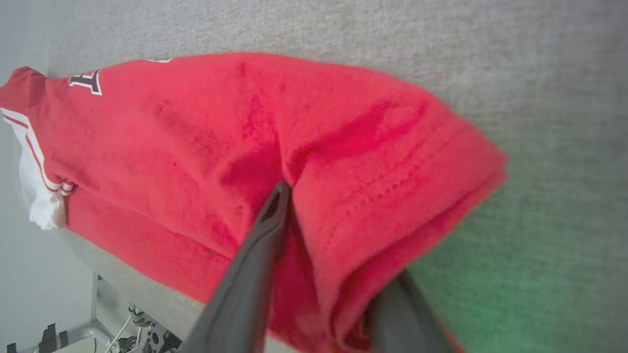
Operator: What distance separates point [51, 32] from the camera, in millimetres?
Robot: About 222 mm.
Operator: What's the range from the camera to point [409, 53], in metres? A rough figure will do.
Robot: About 0.08 m.
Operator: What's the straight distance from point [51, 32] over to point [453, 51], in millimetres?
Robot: About 354 mm.
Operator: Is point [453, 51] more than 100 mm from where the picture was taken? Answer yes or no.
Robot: No.
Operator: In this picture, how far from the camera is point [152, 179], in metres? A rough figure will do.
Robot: About 0.14 m.
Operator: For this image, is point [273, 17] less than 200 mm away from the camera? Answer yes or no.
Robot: Yes.
